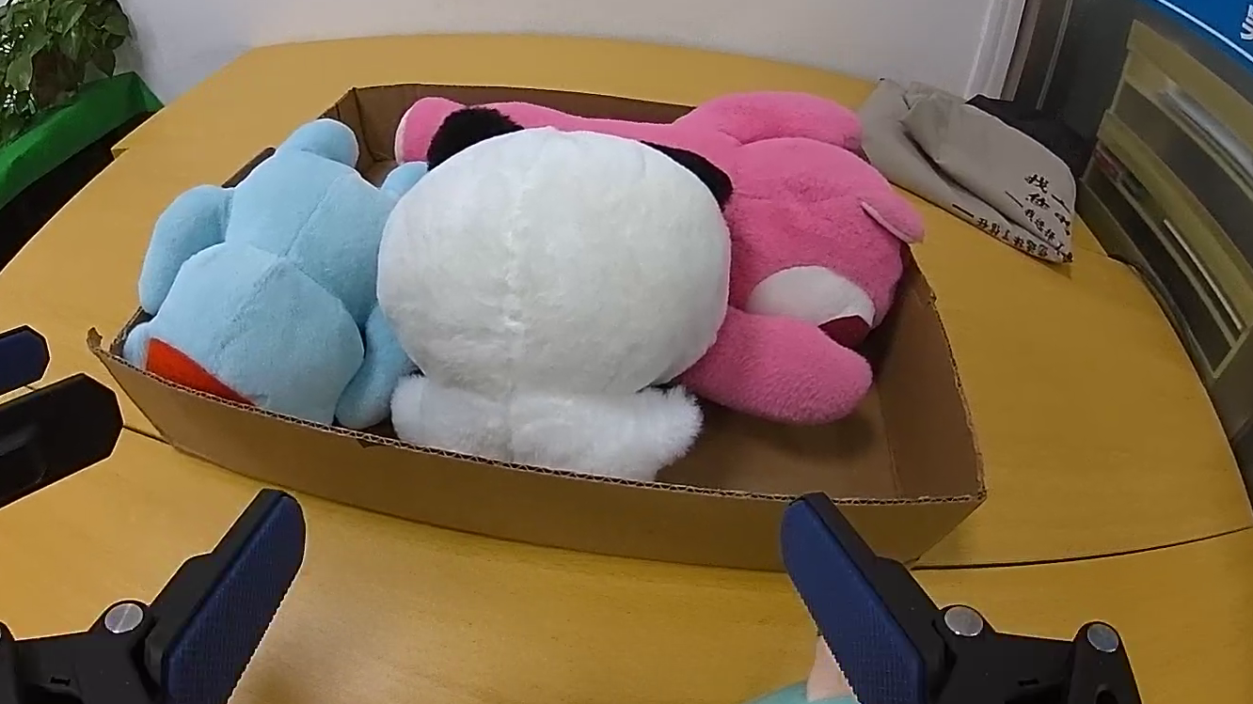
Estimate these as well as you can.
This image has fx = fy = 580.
So how far is the grey cloth bag at (929,143) from the white round plush at (543,261)?
Around 55.3 cm
So how far is the blue plush toy at (261,274) from the cardboard box at (898,465)?
Around 36.6 cm
teleop here, will the white round plush at (543,261) fit between the pads at 10 cm open? Return a boolean.
False
How far away does the cardboard box at (898,465) sit from the point where this was shot?
Around 28.5 cm
